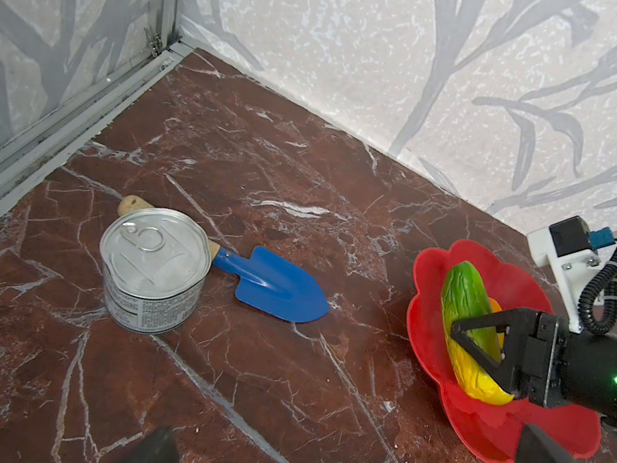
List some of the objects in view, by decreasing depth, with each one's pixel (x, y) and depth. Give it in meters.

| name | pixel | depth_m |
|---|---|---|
| blue toy shovel | [271, 283] | 0.370 |
| silver tin can | [156, 261] | 0.280 |

